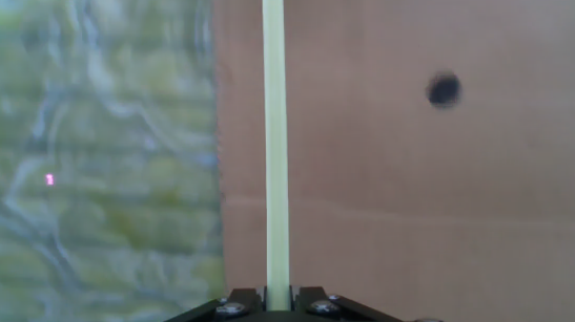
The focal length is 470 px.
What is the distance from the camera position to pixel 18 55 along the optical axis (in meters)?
0.34

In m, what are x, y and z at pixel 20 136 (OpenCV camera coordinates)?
(-0.200, -0.018, 0.358)

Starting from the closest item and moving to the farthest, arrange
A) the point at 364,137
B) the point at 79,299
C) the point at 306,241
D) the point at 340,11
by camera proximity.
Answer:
the point at 340,11 < the point at 364,137 < the point at 306,241 < the point at 79,299

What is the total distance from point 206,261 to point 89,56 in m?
0.18

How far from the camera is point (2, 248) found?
15.15 inches

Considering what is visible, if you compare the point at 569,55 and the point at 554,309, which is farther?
the point at 554,309

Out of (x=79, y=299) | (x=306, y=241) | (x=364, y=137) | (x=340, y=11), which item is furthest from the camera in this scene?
(x=79, y=299)

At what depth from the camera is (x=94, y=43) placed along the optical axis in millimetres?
335

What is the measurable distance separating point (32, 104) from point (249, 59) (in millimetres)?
166

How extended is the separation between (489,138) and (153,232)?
0.849ft

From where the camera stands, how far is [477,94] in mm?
325

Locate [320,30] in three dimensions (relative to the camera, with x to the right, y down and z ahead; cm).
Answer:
(2.2, -8.7, 31.9)

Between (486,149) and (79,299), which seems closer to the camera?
(486,149)

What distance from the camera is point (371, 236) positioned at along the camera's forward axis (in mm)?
355

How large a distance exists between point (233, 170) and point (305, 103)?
0.07 metres

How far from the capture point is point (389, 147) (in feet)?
1.10

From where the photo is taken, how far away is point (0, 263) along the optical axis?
0.39 metres

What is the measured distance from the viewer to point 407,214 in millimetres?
349

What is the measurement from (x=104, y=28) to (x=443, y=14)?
23.0 centimetres

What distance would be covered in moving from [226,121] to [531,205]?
0.23 metres

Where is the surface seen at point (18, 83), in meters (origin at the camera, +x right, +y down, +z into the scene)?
(-0.195, -0.056, 0.346)

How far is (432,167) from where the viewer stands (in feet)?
1.11

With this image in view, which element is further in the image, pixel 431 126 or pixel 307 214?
pixel 307 214
